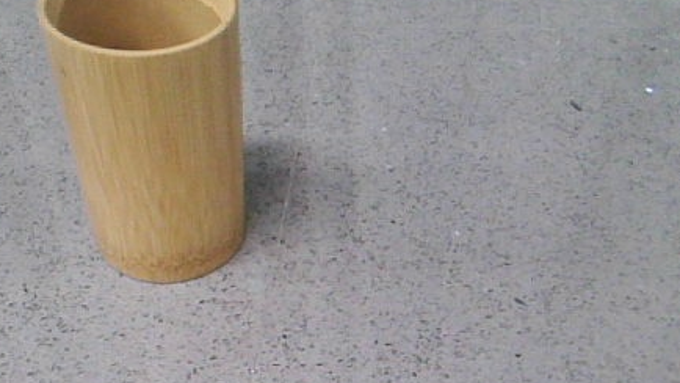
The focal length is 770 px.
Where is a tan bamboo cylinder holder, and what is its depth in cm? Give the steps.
Position in the image: (140, 27)
Edges: (69, 137), (241, 93)
Size in the image = sqrt((241 - 69)^2 + (137 - 93)^2) = 178 px
True size ≈ 7.4 cm
Depth = focal length * true size / size in the image = 770 * 7.4 / 178 = 32.0 cm
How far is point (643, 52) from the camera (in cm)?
52.7
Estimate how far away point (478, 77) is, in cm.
50.5
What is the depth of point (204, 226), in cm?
35.9
